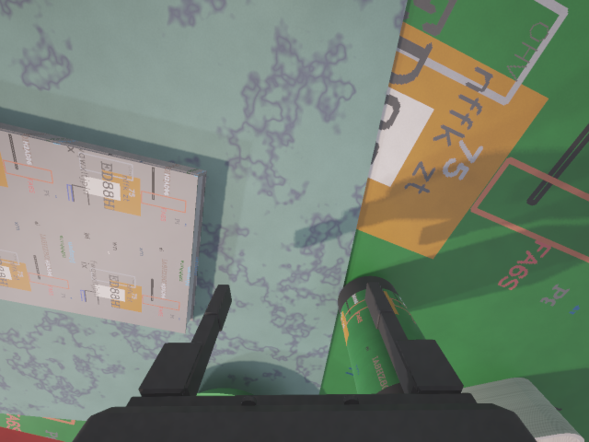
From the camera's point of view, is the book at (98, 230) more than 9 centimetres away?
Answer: Yes
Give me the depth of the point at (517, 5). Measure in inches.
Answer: ~4.7 inches
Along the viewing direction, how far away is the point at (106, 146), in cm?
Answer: ~14.8 centimetres
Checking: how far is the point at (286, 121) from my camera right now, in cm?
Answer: ~14.0 centimetres
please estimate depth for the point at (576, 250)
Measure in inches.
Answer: ~6.7 inches
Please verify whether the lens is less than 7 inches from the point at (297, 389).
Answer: No
